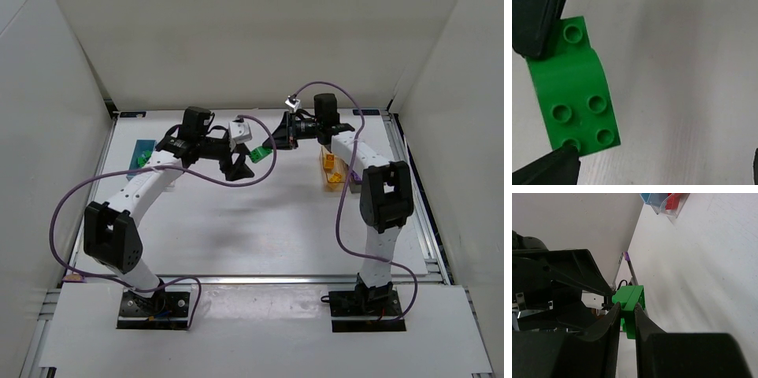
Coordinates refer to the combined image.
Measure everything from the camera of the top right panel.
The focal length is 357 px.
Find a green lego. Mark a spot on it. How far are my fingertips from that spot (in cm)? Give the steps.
Where the fingertips would meet: at (664, 156), depth ≈ 14.9 cm
Green lego: at (580, 99), depth ≈ 16.3 cm
Ahead = object depth − fingertip depth = 16.3 − 14.9 = 1.4 cm
Right of the fingertips ≈ -3.9 cm
Down from the fingertips ≈ -2.4 cm
Straight-line distance = √(ahead² + right² + down²) = √(1.4² + (-3.9)² + (-2.4)²) = 4.8 cm
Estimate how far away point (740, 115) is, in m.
0.386
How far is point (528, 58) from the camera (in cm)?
16.4
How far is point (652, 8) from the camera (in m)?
0.422
